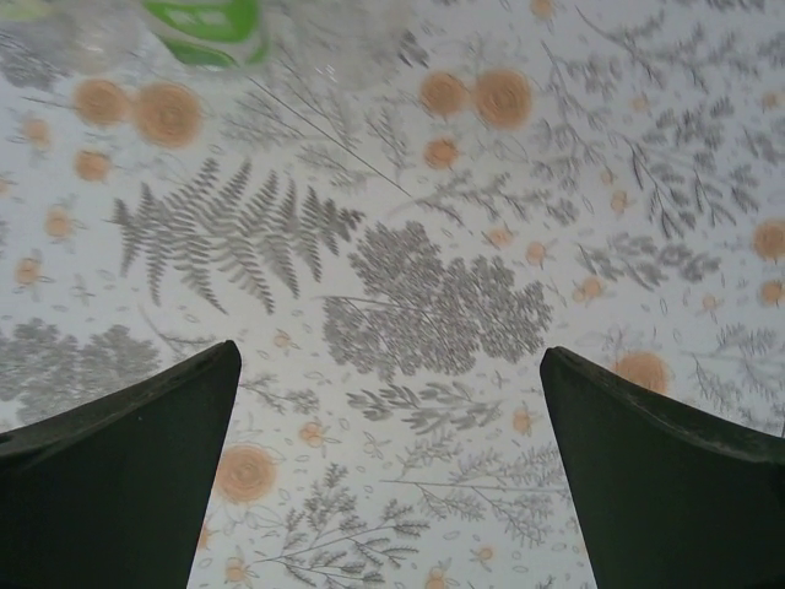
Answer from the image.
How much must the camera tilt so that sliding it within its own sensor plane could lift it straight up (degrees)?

83

